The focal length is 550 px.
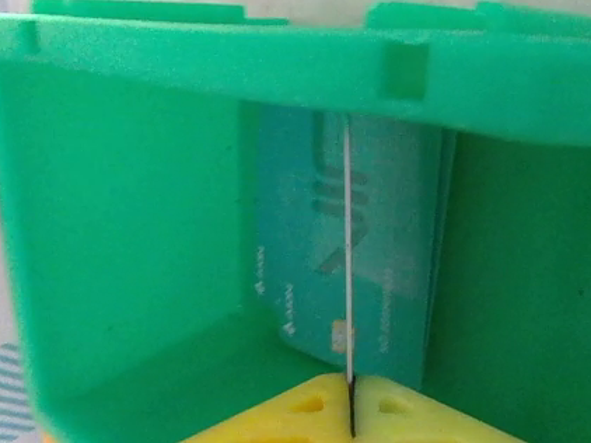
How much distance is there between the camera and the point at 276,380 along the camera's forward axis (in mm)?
176

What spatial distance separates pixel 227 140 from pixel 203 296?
0.171 feet

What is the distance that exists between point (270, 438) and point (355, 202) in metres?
0.092

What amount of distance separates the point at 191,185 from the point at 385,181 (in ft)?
0.198

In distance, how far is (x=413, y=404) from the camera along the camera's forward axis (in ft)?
0.257

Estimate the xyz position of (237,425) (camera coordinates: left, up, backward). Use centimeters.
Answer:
(0.8, -2.7, -7.5)

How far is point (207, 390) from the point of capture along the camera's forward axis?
0.173m

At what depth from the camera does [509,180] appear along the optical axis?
0.418 feet

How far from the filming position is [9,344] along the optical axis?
0.386 m

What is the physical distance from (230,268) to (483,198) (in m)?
0.091

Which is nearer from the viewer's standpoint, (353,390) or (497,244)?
(353,390)

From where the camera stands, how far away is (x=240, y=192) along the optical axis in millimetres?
181

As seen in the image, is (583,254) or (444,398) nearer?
(583,254)

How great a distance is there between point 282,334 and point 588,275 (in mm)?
104

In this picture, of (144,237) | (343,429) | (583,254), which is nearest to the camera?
(343,429)

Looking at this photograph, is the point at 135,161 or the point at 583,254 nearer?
the point at 583,254

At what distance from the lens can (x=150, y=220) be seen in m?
0.167

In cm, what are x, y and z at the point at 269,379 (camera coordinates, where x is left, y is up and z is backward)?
(0.8, -5.0, -17.7)

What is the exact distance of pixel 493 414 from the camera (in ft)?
0.478

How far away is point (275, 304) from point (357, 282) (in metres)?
0.039

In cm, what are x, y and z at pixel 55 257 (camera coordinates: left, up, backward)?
(6.5, -1.0, -15.7)

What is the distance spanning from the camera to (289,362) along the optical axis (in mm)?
184

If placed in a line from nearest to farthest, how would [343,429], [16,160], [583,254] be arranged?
1. [343,429]
2. [583,254]
3. [16,160]
